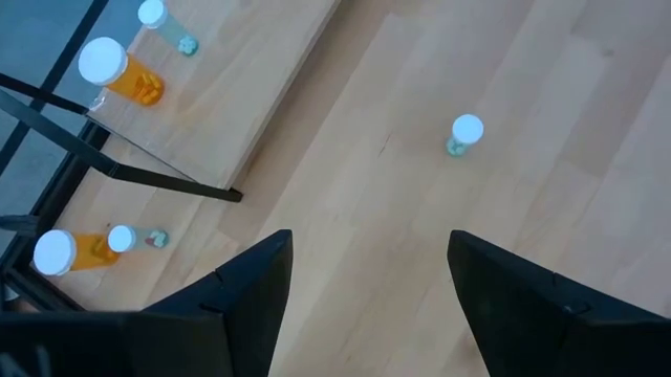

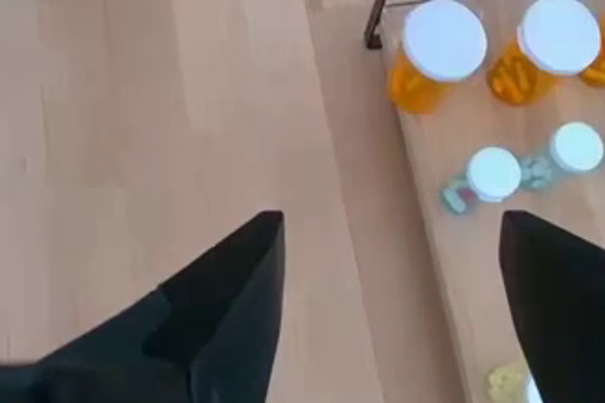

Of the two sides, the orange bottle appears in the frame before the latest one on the left.
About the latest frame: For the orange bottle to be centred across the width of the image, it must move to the left.
